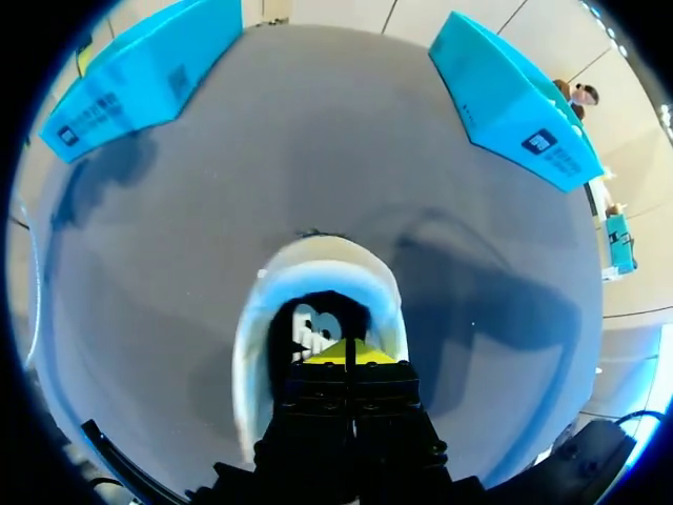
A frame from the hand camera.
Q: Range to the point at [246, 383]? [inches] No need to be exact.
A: 3 inches
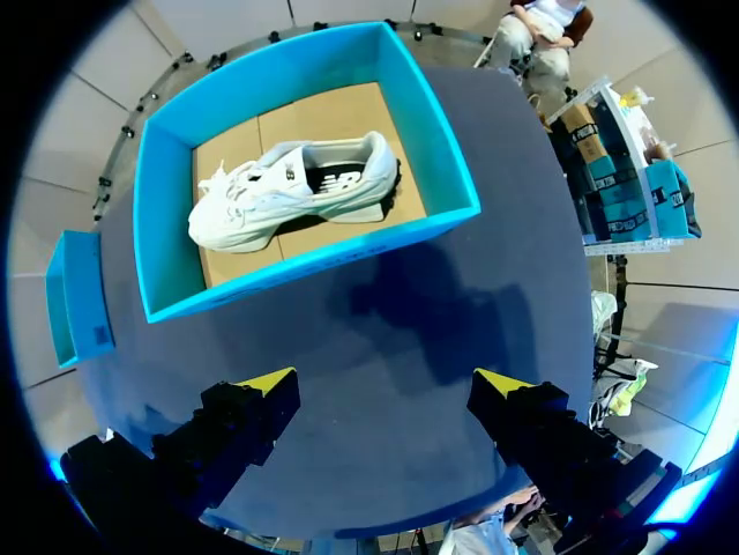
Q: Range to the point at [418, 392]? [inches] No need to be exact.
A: 14 inches
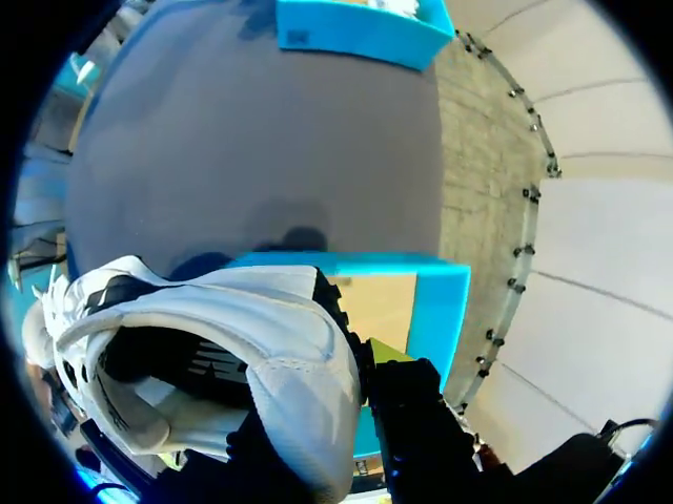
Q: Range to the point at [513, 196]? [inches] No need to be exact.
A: 55 inches
